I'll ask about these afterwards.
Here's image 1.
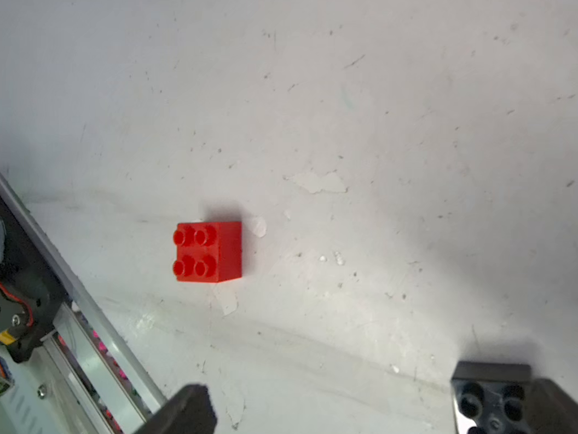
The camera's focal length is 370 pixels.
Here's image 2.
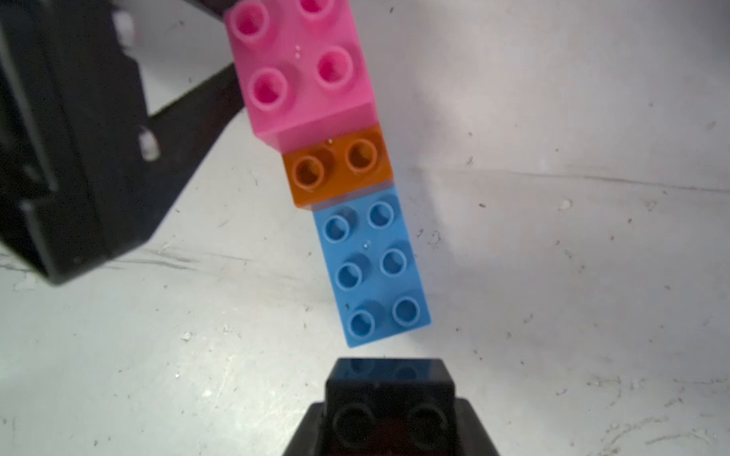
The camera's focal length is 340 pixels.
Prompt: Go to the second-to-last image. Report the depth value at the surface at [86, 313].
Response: About 32.0 cm.

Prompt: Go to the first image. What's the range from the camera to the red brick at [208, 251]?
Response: About 22.2 cm.

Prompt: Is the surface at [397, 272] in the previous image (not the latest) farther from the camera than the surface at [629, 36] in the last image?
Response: Yes.

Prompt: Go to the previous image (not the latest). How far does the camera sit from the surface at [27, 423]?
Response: About 35.1 cm.

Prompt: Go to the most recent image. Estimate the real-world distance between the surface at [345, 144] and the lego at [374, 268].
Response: About 4.1 cm.

